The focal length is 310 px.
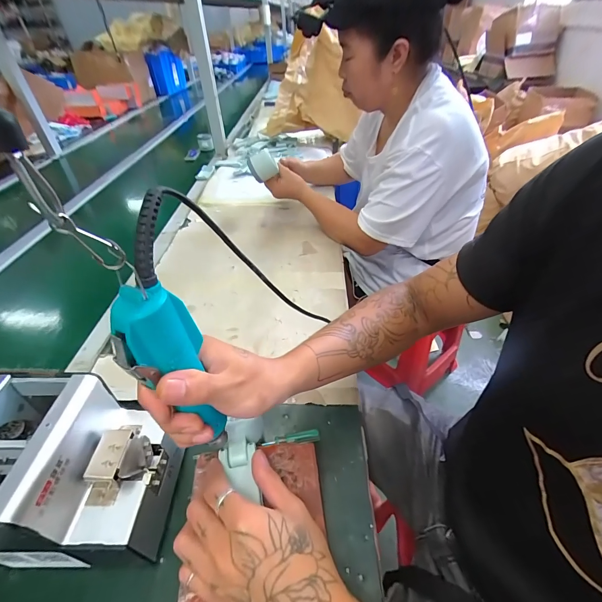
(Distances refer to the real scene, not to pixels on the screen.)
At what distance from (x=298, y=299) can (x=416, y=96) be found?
0.492 meters

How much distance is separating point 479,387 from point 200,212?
1.374m

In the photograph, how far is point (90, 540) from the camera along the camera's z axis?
262 millimetres

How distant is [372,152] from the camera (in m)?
0.810

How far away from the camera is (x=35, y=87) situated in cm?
153.7

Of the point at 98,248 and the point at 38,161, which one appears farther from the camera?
the point at 38,161

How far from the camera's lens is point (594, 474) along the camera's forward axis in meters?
0.233

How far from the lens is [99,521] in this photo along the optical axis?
272 millimetres

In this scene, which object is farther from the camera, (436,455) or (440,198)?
(440,198)

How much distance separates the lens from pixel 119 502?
0.283m

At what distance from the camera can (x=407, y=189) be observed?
638 mm

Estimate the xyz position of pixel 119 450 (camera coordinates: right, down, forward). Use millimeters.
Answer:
(-170, 140, 295)

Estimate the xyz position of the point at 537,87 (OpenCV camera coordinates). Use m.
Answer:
(1.583, -1.430, 2.099)

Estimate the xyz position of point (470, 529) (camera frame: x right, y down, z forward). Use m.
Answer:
(0.205, 0.277, 0.380)

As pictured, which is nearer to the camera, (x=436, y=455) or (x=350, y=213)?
(x=436, y=455)

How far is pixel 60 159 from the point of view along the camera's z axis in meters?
1.370

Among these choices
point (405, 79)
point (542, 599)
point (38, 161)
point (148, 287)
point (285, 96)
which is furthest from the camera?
point (38, 161)

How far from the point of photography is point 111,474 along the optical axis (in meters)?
0.280

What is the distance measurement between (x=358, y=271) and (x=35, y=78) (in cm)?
182.0

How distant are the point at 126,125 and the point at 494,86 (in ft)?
7.971

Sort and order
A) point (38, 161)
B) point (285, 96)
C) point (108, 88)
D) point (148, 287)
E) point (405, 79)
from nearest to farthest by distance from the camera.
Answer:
point (148, 287)
point (405, 79)
point (285, 96)
point (38, 161)
point (108, 88)

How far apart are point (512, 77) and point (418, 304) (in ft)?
8.289

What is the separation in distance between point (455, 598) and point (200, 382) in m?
0.436
